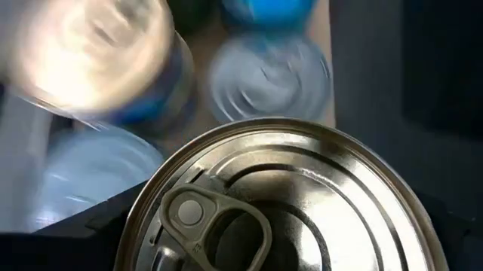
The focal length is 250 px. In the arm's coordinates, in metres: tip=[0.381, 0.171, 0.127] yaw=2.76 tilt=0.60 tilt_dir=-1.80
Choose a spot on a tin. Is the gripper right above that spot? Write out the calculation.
Tin: at (279, 203)
Where the gripper would land: (266, 180)
Error right in the picture ≈ 0.005 m
Error up in the picture ≈ -0.009 m
Picture right, in the arm's axes = (cos(yaw), sin(yaw)) = (cos(2.76), sin(2.76)) = (-0.928, 0.372)
Picture up, in the arm's axes = (-sin(yaw), cos(yaw)) = (-0.372, -0.928)
Move = error right * picture right + error up * picture up = 0.005 * (-0.928, 0.372) + (-0.009) * (-0.372, -0.928) = (-0.001, 0.010) m
Target = tip + move = (0.381, 0.171) + (-0.001, 0.010) = (0.380, 0.181) m
Distance to move = sqrt((-0.001)^2 + 0.010^2) = 0.010 m
Lined up (within 0.02 m)? 0.010 < 0.02, so yes
